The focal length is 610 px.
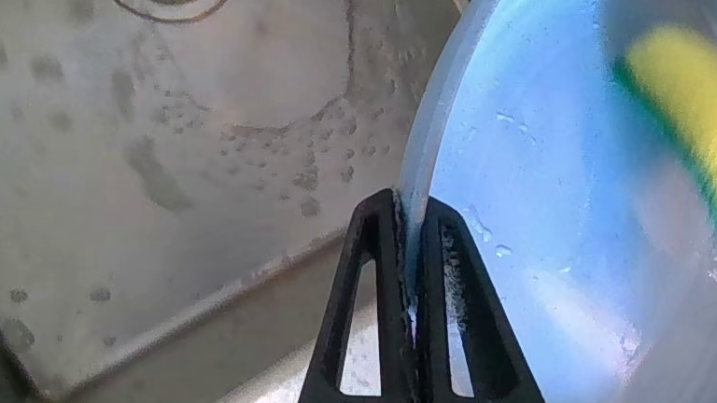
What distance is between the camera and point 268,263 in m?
0.475

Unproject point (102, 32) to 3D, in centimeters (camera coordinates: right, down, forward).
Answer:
(-19.0, -12.6, 44.9)

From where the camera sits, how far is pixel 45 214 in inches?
16.24

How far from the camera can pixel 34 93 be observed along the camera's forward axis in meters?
0.423

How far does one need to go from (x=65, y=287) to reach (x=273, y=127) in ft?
0.646

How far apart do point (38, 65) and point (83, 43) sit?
3.6cm

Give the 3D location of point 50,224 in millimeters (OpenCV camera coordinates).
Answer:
(-214, 16, 413)

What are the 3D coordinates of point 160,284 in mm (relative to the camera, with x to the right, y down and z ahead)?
(-146, 62, 438)

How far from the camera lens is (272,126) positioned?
48.9cm

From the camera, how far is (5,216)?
401 millimetres

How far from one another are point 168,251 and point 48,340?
0.333 feet

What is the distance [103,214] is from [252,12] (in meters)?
0.201

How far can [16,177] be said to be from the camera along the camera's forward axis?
0.409 meters

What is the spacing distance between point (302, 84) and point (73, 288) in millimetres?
238

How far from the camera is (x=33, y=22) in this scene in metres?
0.431

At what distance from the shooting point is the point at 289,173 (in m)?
0.490

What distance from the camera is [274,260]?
0.477 m

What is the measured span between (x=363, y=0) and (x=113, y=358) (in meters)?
0.357
